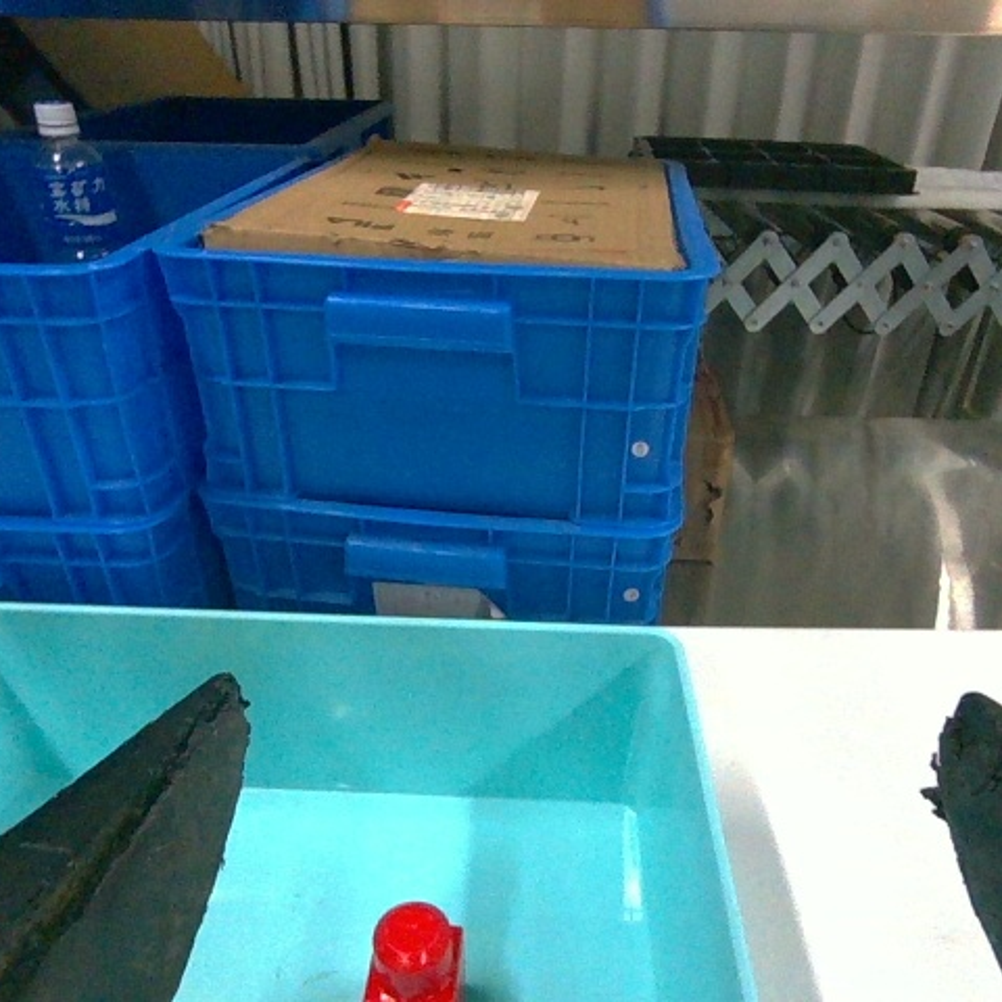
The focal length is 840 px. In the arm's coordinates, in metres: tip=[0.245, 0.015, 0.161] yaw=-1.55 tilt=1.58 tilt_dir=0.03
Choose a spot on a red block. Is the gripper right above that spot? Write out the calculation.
Red block: at (414, 957)
Going straight down, the gripper lands: below the image
Gap right in the image ≈ -0.043 m
Gap up in the image ≈ 0.089 m
Image right, in the arm's axes = (cos(yaw), sin(yaw)) = (cos(-1.55), sin(-1.55)) = (0.021, -1.000)
Image up, in the arm's axes = (-sin(yaw), cos(yaw)) = (1.000, 0.021)
Move = gap right · image right + gap up · image up = -0.043 · (0.021, -1.000) + 0.089 · (1.000, 0.021) = (0.088, 0.045) m
New position = tip + move = (0.245, 0.015) + (0.088, 0.045) = (0.333, 0.060) m
Length of the move = √(0.088² + 0.045²) = 0.099 m
Lined up (within 0.02 m)? 0.099 ≥ 0.02, so no
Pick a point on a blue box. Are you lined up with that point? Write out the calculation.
Blue box: at (702, 794)
Going straight down, the gripper lands: below the image
Gap right in the image ≈ 0.052 m
Gap up in the image ≈ 0.122 m
Image right, in the arm's axes = (cos(yaw), sin(yaw)) = (cos(-1.55), sin(-1.55)) = (0.021, -1.000)
Image up, in the arm's axes = (-sin(yaw), cos(yaw)) = (1.000, 0.021)
Move = gap right · image right + gap up · image up = 0.052 · (0.021, -1.000) + 0.122 · (1.000, 0.021) = (0.123, -0.049) m
New position = tip + move = (0.245, 0.015) + (0.123, -0.049) = (0.368, -0.034) m
Length of the move = √(0.123² + (-0.049)²) = 0.132 m
Lined up (within 0.02 m)? 0.132 ≥ 0.02, so no
